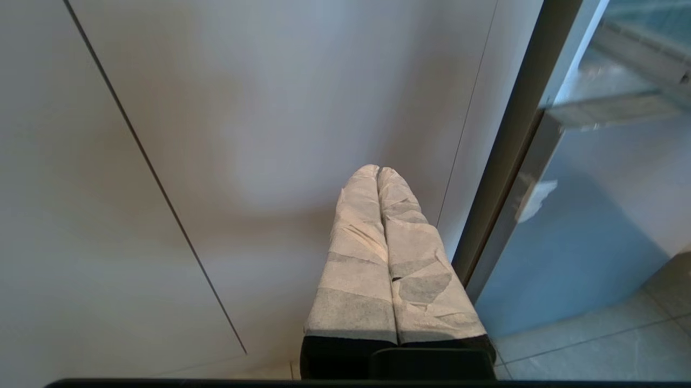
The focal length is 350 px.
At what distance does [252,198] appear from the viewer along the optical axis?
0.550m

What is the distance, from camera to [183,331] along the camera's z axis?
779mm

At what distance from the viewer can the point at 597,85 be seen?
53.9 cm

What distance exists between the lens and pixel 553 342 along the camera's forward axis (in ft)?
3.453

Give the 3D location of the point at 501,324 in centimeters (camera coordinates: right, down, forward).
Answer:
(43.6, 35.7, 97.6)

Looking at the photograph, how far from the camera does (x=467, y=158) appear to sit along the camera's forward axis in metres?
0.607

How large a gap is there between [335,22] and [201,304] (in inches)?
23.16

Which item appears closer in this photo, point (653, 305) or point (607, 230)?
point (607, 230)

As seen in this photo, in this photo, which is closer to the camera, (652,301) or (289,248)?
(289,248)

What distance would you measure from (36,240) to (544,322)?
121.3 centimetres

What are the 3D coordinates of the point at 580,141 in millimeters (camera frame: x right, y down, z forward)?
(342, -74, 513)

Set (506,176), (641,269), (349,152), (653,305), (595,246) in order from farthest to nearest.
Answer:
(653,305), (641,269), (595,246), (506,176), (349,152)

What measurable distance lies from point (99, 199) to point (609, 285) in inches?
46.13

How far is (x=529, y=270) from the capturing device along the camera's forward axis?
0.771 m

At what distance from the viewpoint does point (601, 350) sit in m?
1.036

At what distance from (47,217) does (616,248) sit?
1064mm

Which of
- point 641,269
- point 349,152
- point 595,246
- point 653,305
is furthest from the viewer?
point 653,305

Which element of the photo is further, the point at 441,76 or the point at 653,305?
the point at 653,305

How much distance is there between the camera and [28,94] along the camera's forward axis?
0.376 metres

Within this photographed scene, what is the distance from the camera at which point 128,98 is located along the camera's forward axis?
40.2cm

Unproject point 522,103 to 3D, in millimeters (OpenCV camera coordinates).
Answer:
(280, -141, 559)

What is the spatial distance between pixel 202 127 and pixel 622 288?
3.861ft

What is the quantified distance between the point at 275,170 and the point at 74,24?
268mm
